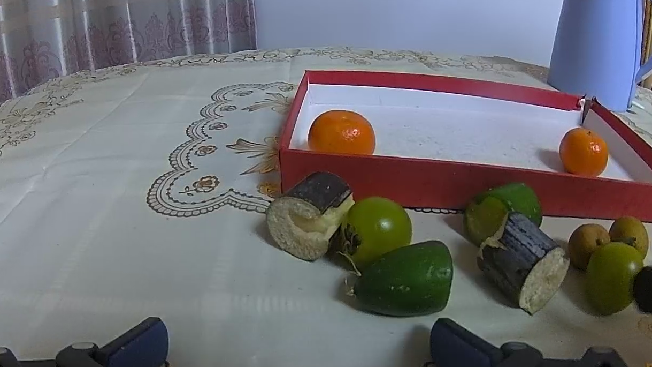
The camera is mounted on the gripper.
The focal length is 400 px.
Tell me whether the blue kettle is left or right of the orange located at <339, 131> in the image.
right

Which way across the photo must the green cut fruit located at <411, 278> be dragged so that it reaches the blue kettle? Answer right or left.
right

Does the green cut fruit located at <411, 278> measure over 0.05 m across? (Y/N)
N

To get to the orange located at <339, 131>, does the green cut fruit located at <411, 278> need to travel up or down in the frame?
up

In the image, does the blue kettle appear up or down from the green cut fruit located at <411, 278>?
up

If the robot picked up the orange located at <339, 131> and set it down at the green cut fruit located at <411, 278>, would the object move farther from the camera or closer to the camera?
closer

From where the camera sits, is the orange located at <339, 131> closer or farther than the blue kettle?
closer

